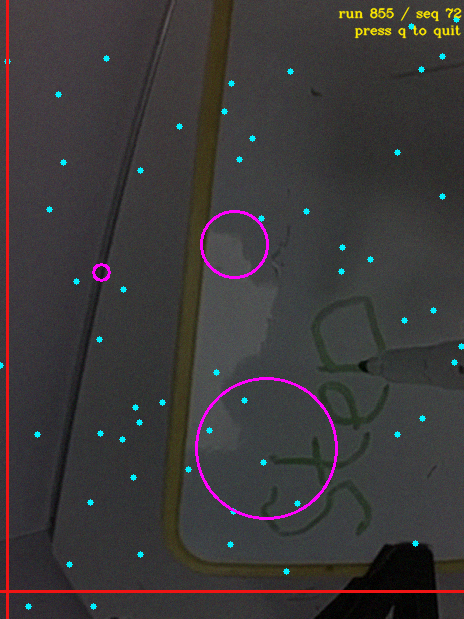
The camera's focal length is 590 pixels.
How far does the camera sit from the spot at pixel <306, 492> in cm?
19.3 centimetres.
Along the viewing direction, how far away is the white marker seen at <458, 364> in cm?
9.3 centimetres.
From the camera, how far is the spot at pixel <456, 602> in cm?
31.3 centimetres.
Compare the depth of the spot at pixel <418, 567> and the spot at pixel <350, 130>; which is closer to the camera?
The spot at pixel <350, 130>.
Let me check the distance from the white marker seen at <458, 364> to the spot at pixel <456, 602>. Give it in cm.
29.7 centimetres.
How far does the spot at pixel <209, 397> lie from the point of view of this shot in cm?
18.2 centimetres.
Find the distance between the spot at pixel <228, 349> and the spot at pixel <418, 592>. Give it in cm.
11.8 centimetres.
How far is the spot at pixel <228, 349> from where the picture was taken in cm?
18.0 centimetres.
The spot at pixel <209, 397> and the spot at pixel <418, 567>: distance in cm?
10.5 centimetres.
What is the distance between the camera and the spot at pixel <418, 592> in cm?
19.4 centimetres.
